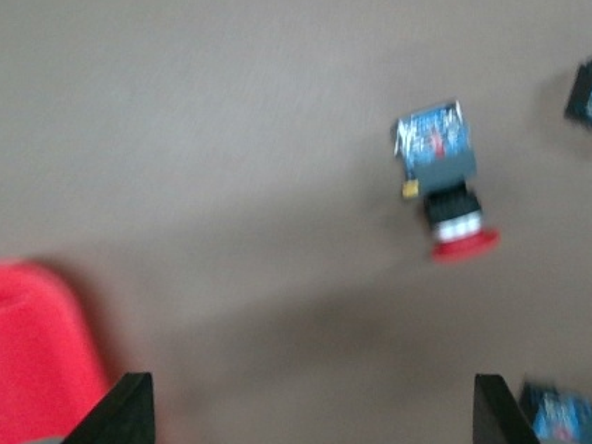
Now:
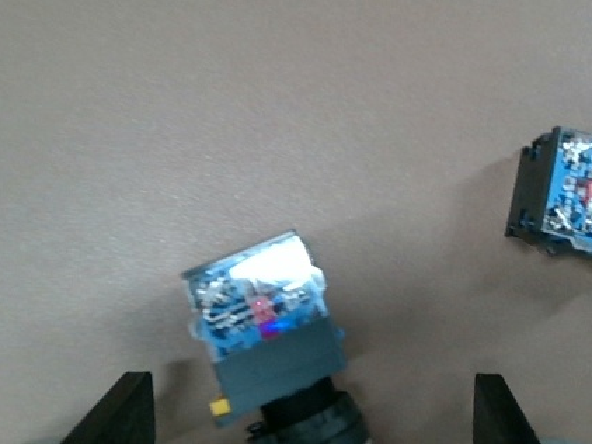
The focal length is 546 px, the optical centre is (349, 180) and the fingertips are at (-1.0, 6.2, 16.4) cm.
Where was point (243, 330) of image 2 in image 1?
[426, 152]
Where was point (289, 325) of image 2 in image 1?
[450, 151]
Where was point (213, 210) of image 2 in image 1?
[406, 84]
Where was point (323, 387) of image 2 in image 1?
[461, 186]
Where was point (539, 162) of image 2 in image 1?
[589, 75]
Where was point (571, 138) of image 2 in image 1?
out of view
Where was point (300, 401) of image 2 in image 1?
[450, 191]
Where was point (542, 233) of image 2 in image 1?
[585, 116]
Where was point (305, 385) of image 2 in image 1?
[453, 184]
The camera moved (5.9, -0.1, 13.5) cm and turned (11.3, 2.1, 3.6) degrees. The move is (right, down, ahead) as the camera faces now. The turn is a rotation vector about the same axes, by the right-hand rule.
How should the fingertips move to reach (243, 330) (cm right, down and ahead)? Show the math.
Match in image 1: (426, 152)
Lens distortion: small
With the camera's turn undone = (426, 152) rotated by (-11.3, -2.1, -3.6) degrees = (408, 256)
Shift in x = 408 − 243 = 165 px
Pixels from centre = 408 − 349 = 59 px
Depth = (focal length × move right − pixels from centre × move ahead) / shift = (546 × 5.9 − 59 × 13.5) / 165 = (3221.4 − 796.5) / 165 = 2424.9 / 165 = 14.7 cm
Right of the camera = (x − centre x) × depth / focal length = (243 − 349) × 14.7 / 546 = -2.9 cm
Down from the camera = (y − centre y) × depth / focal length = (330 − 180) × 14.7 / 546 = 4.0 cm
From the fingertips = (right, down, depth) − fingertips = (-2.9, 4.0, 14.7) − (-1.0, 6.2, 16.4) = (-1.9, -2.2, -1.7) cm
Would the fingertips close on that exact spot? no
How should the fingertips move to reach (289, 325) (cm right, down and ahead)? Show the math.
Match in image 1: (450, 151)
Lens distortion: small
With the camera's turn undone = (450, 151) rotated by (-11.3, -2.1, -3.6) degrees = (431, 253)
Shift in x = 431 − 289 = 142 px
Pixels from centre = 431 − 349 = 82 px
Depth = (focal length × move right − pixels from centre × move ahead) / shift = (546 × 5.9 − 82 × 13.5) / 142 = (3221.4 − 1107) / 142 = 2114.4 / 142 = 14.9 cm
Right of the camera = (x − centre x) × depth / focal length = (289 − 349) × 14.9 / 546 = -1.6 cm
Down from the camera = (y − centre y) × depth / focal length = (325 − 180) × 14.9 / 546 = 4.0 cm
From the fingertips = (right, down, depth) − fingertips = (-1.6, 4.0, 14.9) − (-1.0, 6.2, 16.4) = (-0.6, -2.2, -1.5) cm
Would the fingertips close on that exact spot? no
